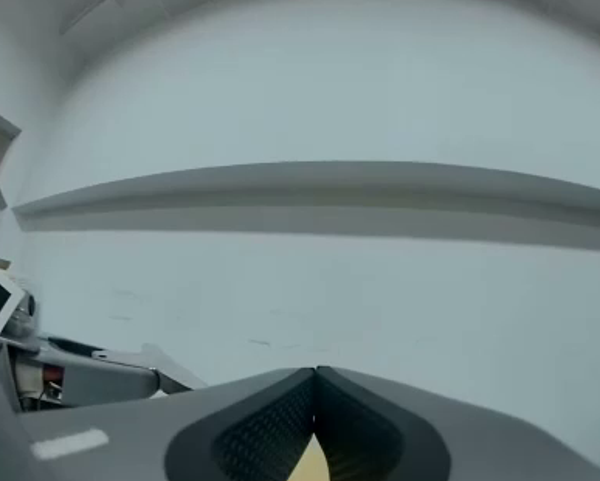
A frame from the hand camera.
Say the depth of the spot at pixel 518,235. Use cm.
Close to 57.1 centimeters.
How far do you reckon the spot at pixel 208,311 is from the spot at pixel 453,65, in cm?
About 119.8 centimeters apart.
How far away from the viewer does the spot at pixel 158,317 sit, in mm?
I'd estimate 763 millimeters.
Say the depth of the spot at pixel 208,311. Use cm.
I'd estimate 72.5 centimeters.
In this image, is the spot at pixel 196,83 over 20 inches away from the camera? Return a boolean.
True
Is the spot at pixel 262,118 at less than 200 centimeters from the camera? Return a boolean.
True
